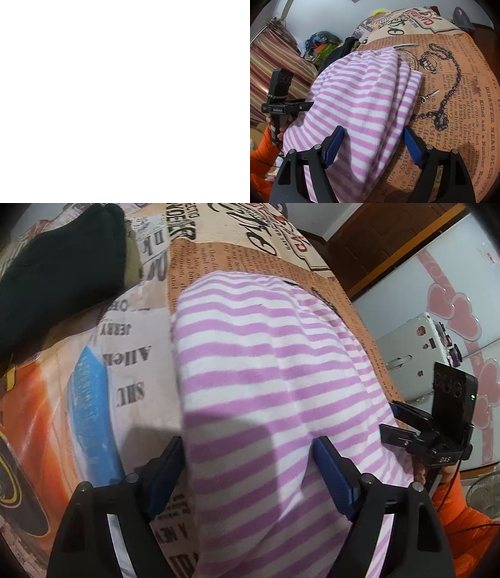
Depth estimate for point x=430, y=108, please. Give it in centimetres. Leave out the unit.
12.4

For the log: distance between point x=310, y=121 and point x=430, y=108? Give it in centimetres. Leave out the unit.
19.6

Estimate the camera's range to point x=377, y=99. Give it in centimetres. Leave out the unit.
11.2

